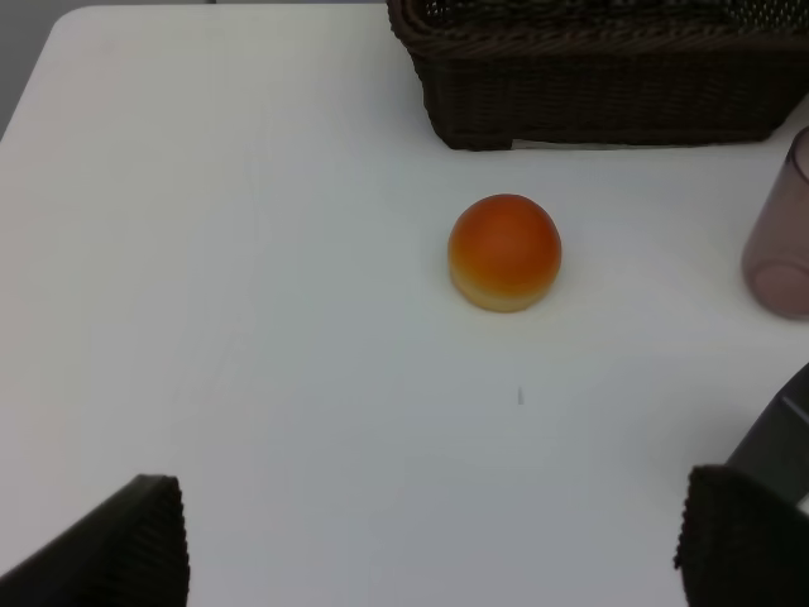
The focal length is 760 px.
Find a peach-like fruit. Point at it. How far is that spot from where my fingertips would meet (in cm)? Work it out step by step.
Where the fingertips would meet: pixel (431, 496), depth ≈ 12.4 cm
Peach-like fruit: pixel (504, 251), depth ≈ 42.3 cm
Ahead = object depth - fingertip depth = 42.3 - 12.4 = 29.9 cm
Right of the fingertips ≈ 4.9 cm
Down from the fingertips ≈ -6.2 cm
Distance = √(ahead² + right² + down²) = √(29.9² + 4.9² + (-6.2)²) = 30.9 cm
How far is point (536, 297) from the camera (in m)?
0.443
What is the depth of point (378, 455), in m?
0.400
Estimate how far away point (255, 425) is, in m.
0.409
